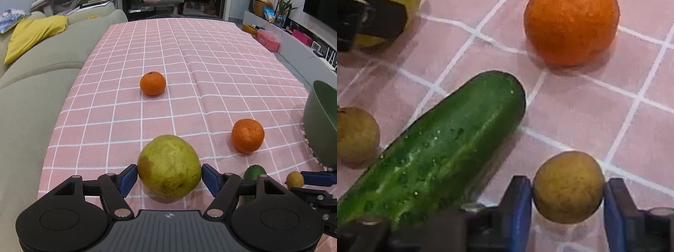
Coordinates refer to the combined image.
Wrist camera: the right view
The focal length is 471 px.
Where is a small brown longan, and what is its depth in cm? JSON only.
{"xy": [569, 186], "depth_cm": 14.1}
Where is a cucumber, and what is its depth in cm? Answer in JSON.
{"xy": [438, 158], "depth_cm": 17.1}
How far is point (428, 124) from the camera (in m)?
0.18
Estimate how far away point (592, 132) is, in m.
0.21
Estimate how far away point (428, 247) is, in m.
0.08
